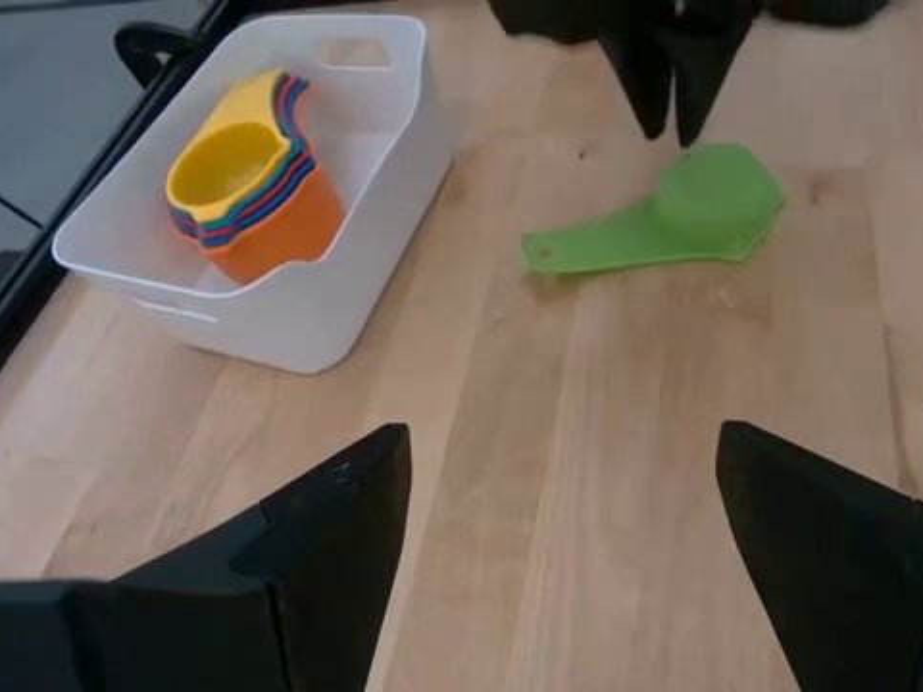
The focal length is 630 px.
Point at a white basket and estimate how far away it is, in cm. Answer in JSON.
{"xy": [285, 320], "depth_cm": 28.6}
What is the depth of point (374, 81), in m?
0.376
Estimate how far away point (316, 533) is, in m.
0.068
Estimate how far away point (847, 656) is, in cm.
7.3
